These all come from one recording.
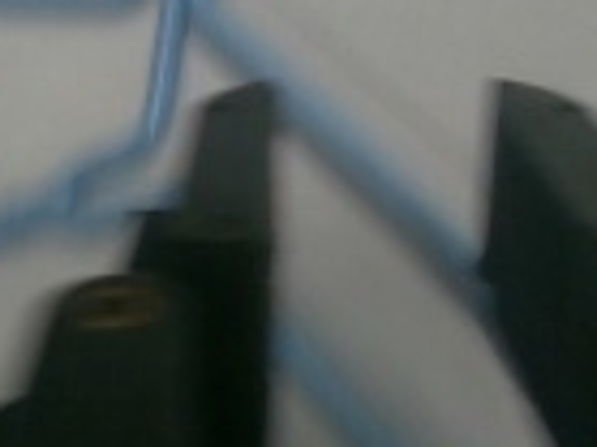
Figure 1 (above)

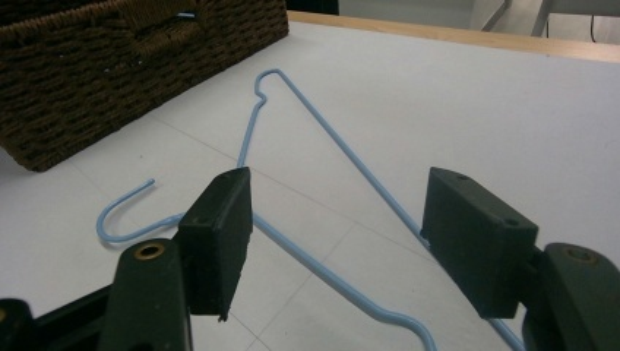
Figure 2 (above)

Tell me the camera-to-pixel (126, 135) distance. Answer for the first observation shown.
It's 14.9 centimetres away.
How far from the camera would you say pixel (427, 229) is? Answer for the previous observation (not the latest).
About 14.2 centimetres.
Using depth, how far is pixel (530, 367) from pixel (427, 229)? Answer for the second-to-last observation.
5.7 centimetres
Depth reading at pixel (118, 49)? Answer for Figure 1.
Approximately 15.2 centimetres.
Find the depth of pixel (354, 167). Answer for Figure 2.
About 25.3 centimetres from the camera.
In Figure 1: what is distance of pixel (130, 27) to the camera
It's roughly 15.3 centimetres from the lens.
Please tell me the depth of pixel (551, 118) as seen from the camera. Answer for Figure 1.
Its depth is about 8.6 centimetres.
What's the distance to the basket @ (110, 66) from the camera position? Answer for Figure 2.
Its depth is about 31.7 centimetres.
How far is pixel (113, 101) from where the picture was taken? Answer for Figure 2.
I'd say 33.1 centimetres.
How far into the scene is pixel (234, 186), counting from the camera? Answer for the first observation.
It's about 8.2 centimetres away.
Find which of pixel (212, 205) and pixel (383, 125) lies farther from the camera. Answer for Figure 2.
Pixel (383, 125) sits farther back.
